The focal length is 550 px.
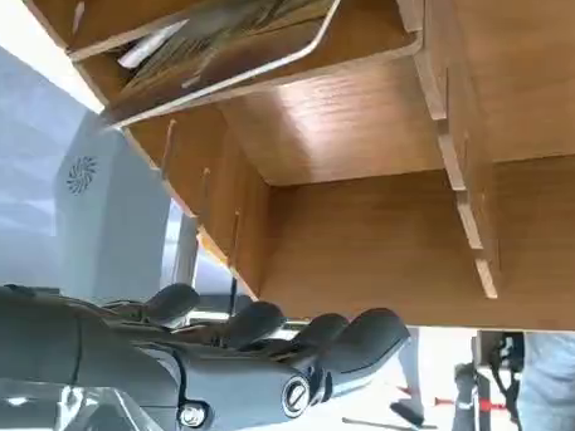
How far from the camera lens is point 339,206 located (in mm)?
233

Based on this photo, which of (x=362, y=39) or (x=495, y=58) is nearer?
(x=362, y=39)

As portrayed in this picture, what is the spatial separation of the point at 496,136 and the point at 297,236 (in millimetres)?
88

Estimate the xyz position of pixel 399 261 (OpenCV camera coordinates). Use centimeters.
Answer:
(4.2, 1.8, 21.3)

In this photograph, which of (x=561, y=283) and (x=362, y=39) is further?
(x=561, y=283)

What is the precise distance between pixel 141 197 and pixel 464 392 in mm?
1300

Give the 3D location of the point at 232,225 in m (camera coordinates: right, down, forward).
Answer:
(-0.023, 0.004, 0.224)

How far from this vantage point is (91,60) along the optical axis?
0.16 m

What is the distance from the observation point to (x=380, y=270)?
0.707 feet

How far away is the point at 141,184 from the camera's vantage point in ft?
4.00

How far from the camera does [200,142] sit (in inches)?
8.19

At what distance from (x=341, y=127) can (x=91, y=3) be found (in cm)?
10.1

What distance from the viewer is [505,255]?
7.73 inches

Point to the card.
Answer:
(240, 35)

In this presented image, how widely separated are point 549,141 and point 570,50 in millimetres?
37

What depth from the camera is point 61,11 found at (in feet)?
0.50

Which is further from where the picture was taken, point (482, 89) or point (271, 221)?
point (271, 221)

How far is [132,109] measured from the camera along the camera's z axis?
0.340 ft
